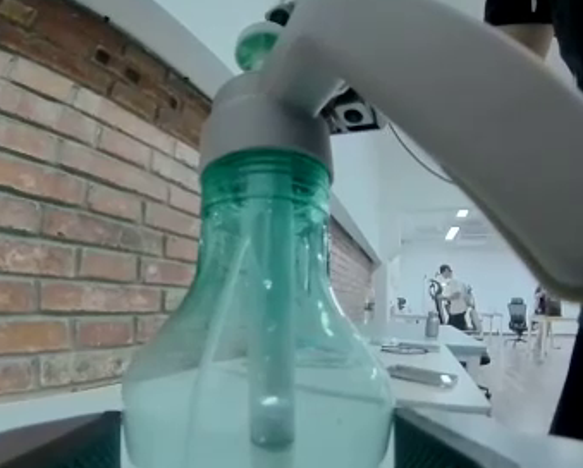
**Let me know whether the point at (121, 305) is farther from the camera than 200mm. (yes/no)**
Yes

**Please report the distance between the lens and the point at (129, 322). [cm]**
Approximately 40.2cm

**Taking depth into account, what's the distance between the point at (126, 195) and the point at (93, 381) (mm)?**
Approximately 343mm

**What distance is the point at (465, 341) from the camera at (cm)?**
Approximately 114.1cm

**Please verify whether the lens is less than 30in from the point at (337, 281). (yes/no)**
No

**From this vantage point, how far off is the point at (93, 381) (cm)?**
Approximately 31.1cm

